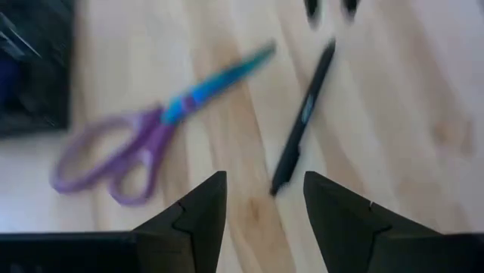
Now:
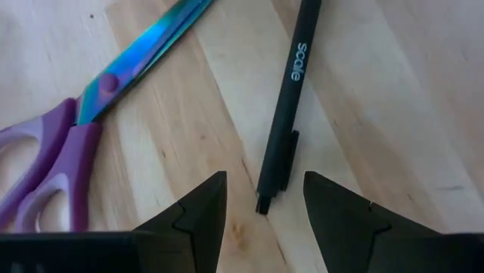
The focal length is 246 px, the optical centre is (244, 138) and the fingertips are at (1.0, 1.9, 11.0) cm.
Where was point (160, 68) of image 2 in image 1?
[221, 98]
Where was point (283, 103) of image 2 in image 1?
[294, 134]
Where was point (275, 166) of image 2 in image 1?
[285, 165]
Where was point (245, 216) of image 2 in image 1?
[260, 196]
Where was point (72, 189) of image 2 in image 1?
[150, 164]
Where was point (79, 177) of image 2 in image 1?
[155, 157]
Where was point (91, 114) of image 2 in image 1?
[172, 118]
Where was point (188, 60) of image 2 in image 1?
[239, 95]
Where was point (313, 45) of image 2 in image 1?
[317, 101]
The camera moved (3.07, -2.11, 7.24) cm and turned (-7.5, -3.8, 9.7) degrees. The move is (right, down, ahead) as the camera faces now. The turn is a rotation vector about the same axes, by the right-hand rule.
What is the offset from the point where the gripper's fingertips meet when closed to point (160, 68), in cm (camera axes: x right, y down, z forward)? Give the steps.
In image 1: (221, 98)
Lens distortion: small
Without the rotation = (221, 98) rotated by (7.5, 3.8, -9.7) degrees = (228, 68)
Disparity in x = 228 − 160 = 68 px
Pixels from centre = 228 − 244 = -16 px
Depth = (focal length × move right − pixels from centre × move ahead) ÷ disparity = (246 × 3.07 − (-16) × 7.24) ÷ 68 = (755.22 − (-115.84)) ÷ 68 = 871.06 ÷ 68 = 12.8 cm
Right of the camera = (x − centre x) × depth ÷ focal length = (160 − 244) × 12.8 ÷ 246 = -4.4 cm
Down from the camera = (y − centre y) × depth ÷ focal length = (68 − 138) × 12.8 ÷ 246 = -3.6 cm
From the fingertips = (right, down, depth) − fingertips = (-4.4, -3.6, 12.8) − (1.0, 1.9, 11.0) = (-5.4, -5.5, 1.8) cm
Between the fingers? no
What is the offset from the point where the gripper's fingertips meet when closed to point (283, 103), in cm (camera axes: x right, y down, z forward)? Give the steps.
In image 1: (294, 134)
Lens distortion: small
Without the rotation = (294, 134) rotated by (7.5, 3.8, -9.7) degrees = (308, 91)
Disparity in x = 308 − 283 = 25 px
Pixels from centre = 308 − 244 = 64 px
Depth = (focal length × move right − pixels from centre × move ahead) ÷ disparity = (246 × 3.07 − 64 × 7.24) ÷ 25 = (755.22 − 463.36) ÷ 25 = 291.86 ÷ 25 = 11.7 cm
Right of the camera = (x − centre x) × depth ÷ focal length = (283 − 244) × 11.7 ÷ 246 = 1.9 cm
Down from the camera = (y − centre y) × depth ÷ focal length = (103 − 138) × 11.7 ÷ 246 = -1.7 cm
From the fingertips = (right, down, depth) − fingertips = (1.9, -1.7, 11.7) − (1.0, 1.9, 11.0) = (0.9, -3.6, 0.7) cm
Between the fingers? no
